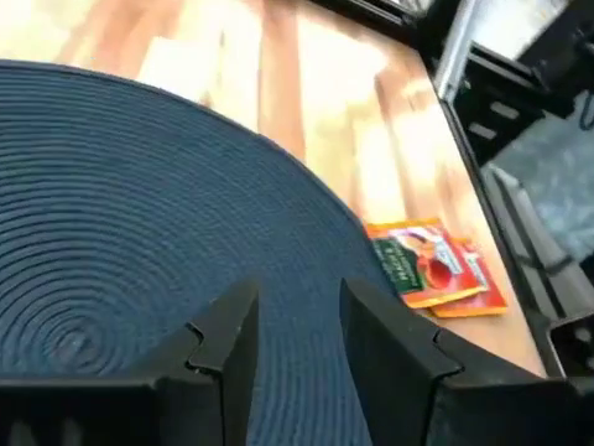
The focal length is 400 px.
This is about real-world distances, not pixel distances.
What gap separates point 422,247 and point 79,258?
8.72 inches

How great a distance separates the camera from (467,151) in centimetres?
43.5

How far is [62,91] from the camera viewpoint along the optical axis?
23.9 centimetres

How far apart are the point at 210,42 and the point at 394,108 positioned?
0.638 ft

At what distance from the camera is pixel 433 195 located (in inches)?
14.00

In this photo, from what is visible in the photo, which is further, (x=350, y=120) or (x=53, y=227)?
(x=350, y=120)

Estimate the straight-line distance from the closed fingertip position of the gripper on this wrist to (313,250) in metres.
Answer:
0.14

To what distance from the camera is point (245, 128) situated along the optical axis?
296 millimetres

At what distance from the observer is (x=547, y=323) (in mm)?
303

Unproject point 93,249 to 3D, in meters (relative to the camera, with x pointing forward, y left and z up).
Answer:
(0.191, 0.100, -0.013)

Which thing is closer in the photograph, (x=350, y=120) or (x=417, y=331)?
(x=417, y=331)

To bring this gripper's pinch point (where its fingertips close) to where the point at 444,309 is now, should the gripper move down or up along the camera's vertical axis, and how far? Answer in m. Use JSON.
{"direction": "down", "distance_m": 0.038}

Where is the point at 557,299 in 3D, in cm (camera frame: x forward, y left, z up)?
(182.7, -114.6, -33.6)

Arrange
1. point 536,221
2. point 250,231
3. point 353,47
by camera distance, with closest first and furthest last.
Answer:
1. point 250,231
2. point 353,47
3. point 536,221

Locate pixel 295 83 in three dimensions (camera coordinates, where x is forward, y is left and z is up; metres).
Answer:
(0.367, 0.002, 0.127)

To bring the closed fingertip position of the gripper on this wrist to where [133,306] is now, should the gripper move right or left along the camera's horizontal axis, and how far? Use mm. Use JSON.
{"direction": "left", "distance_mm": 80}

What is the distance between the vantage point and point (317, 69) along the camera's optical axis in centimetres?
39.8

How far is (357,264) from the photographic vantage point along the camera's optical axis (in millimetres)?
264

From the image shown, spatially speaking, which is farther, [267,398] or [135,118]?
[135,118]

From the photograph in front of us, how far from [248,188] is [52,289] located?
0.424ft

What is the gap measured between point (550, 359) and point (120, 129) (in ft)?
1.06

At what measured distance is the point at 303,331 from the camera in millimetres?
218

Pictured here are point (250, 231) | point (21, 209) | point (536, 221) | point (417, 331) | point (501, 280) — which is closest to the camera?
point (417, 331)

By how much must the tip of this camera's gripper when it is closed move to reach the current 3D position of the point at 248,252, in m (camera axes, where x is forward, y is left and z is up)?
(0.122, 0.032, 0.003)

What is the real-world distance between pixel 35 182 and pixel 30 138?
3.1 centimetres

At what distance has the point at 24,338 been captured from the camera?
156 millimetres

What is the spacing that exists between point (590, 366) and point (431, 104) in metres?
0.30
